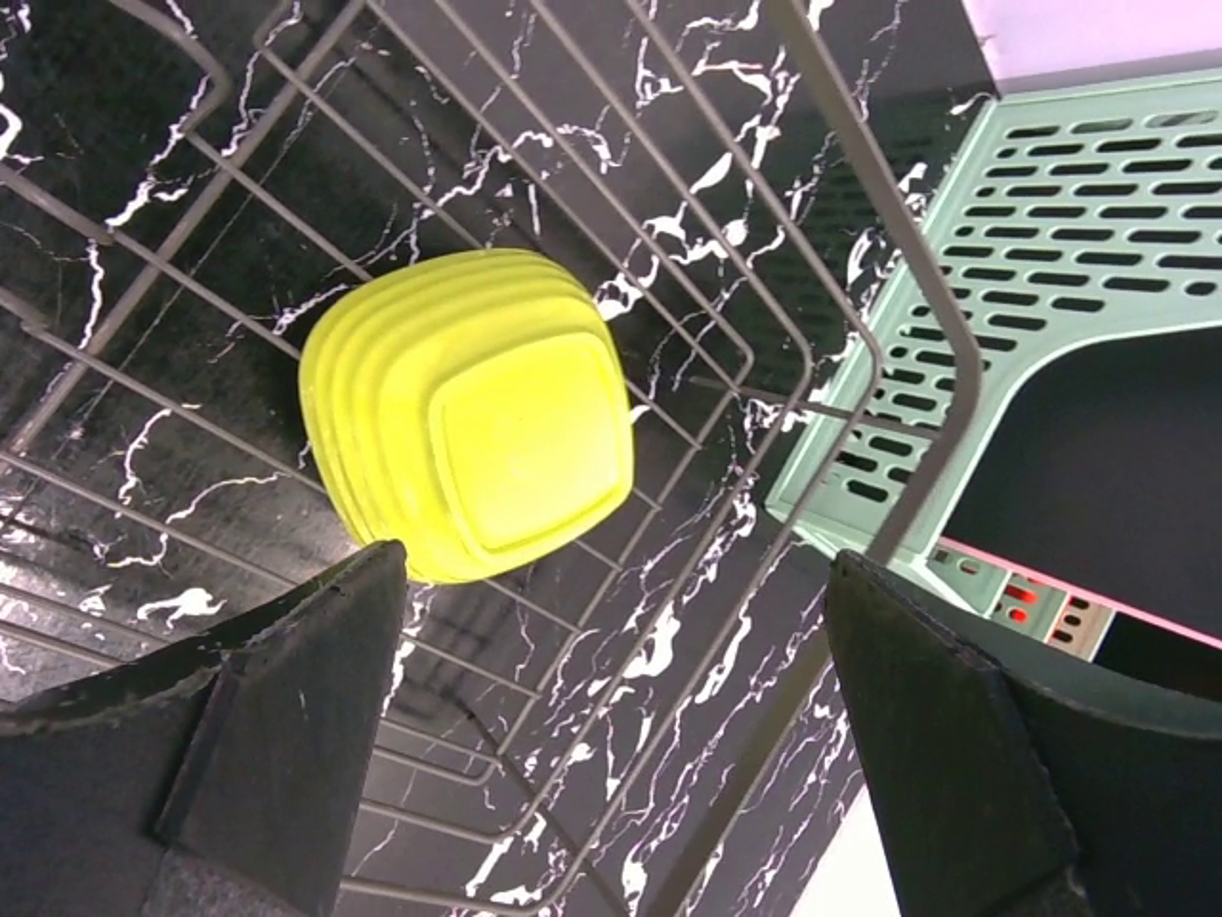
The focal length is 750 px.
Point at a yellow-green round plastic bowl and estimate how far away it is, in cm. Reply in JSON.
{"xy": [464, 400], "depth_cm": 19.5}
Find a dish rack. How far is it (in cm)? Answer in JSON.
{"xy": [821, 77], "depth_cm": 18.5}
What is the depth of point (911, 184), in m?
0.385
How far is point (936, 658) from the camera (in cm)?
9.7
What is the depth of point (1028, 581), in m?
0.436
